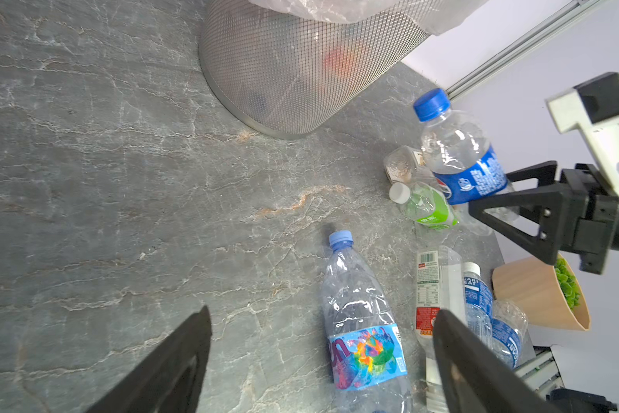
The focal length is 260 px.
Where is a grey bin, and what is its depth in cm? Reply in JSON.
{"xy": [285, 68], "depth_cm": 27.2}
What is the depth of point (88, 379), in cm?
19.7
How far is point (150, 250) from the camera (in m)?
0.248
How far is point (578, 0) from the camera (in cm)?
65.4
